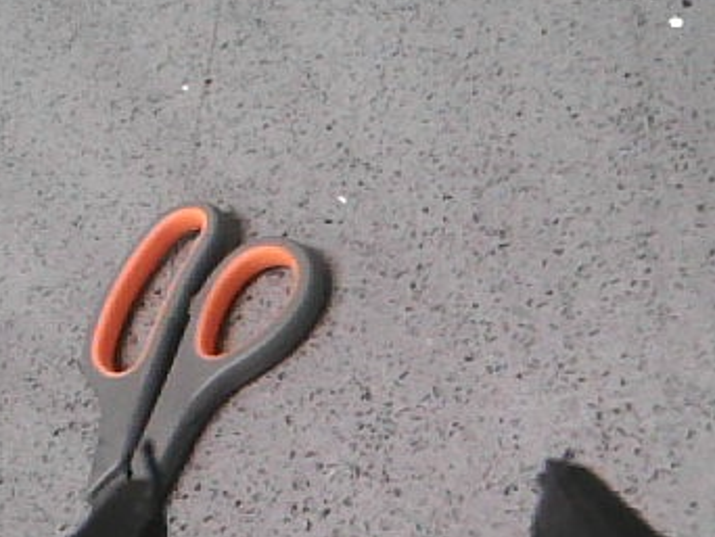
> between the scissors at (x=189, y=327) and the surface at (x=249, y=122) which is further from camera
The surface at (x=249, y=122)
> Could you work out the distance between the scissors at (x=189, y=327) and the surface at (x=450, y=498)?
About 0.104 metres
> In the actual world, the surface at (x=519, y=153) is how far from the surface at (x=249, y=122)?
About 0.111 metres
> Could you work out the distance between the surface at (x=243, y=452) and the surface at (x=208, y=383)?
About 0.023 metres
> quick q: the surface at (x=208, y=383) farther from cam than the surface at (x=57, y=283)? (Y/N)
N
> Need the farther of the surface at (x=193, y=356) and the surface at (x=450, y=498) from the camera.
The surface at (x=193, y=356)
